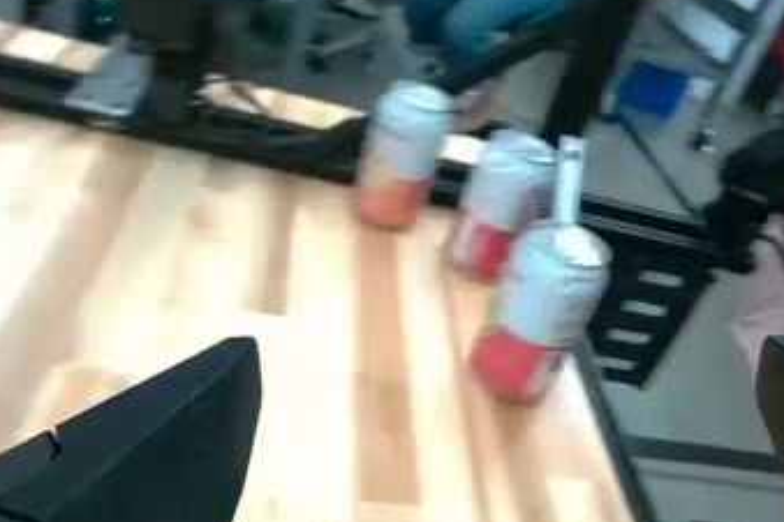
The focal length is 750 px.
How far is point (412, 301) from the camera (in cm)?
61.5
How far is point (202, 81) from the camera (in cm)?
67.4
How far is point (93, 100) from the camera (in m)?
0.656
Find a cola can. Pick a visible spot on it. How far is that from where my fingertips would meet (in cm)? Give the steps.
Where the fingertips would meet: pixel (511, 370), depth ≈ 11.0 cm
Cola can: pixel (412, 121), depth ≈ 63.3 cm
Forward = object depth - fingertip depth = 63.3 - 11.0 = 52.3 cm
Right of the fingertips ≈ -3.5 cm
Down from the fingertips ≈ -11.9 cm
Straight-line distance = sqrt(forward^2 + right^2 + down^2) = sqrt(52.3^2 + (-3.5)^2 + (-11.9)^2) = 53.8 cm
